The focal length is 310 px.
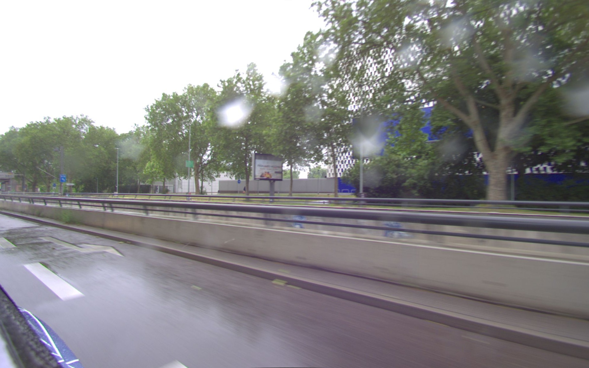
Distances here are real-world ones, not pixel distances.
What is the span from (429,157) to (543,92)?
12.2m

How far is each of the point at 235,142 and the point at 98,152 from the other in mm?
55299

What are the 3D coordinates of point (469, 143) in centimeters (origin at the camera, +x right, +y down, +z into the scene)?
(1722, -369, 2937)

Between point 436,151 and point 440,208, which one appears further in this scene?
point 436,151

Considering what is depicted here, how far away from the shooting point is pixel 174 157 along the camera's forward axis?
60.2 m

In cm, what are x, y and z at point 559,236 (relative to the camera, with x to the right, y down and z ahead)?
(794, 153, 902)

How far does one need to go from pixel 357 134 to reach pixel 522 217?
21.4 m

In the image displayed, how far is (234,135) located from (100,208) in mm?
24669

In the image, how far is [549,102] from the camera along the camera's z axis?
25490 mm

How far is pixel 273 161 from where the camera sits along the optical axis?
3396cm

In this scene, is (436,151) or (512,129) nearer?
(512,129)

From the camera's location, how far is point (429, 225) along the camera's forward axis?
36.9ft

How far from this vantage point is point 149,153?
7143cm

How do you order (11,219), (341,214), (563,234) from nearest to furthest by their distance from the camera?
(11,219) → (563,234) → (341,214)

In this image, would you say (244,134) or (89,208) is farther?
(244,134)

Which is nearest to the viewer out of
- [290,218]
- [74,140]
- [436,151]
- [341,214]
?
[341,214]

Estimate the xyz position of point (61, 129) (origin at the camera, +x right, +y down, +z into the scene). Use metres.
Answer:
(-53.46, -12.15, 71.70)

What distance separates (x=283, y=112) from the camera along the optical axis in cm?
2591

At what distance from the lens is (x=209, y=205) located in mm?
19433

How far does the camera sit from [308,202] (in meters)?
14.7

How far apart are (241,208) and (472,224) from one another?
1153cm

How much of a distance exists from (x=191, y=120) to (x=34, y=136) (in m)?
46.5

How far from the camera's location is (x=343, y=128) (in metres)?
28.2
